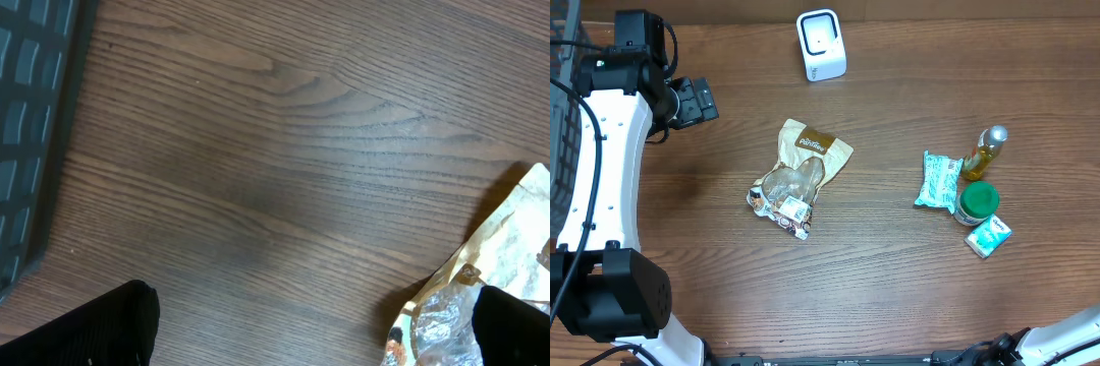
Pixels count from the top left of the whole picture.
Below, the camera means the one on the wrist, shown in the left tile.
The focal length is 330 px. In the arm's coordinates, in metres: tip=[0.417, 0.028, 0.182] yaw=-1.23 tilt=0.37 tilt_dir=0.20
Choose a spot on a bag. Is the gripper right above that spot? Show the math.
Bag: pixel (525, 258)
Spot straight below the gripper: (299, 202)
Error right in the image ≈ 0.177 m
Error up in the image ≈ -0.039 m
Image right, in the arm's axes = (cos(yaw), sin(yaw)) = (cos(-1.23), sin(-1.23)) = (0.334, -0.942)
Image up, in the arm's axes = (-sin(yaw), cos(yaw)) = (0.942, 0.334)
Move = error right × image right + error up × image up = 0.177 × (0.334, -0.942) + (-0.039) × (0.942, 0.334) = (0.022, -0.180) m
New position = tip + move = (0.417, 0.028) + (0.022, -0.180) = (0.439, -0.152) m
Distance to move = √(0.022² + (-0.180)²) = 0.181 m
Lined up (within 0.02 m)? 0.181 ≥ 0.02, so no
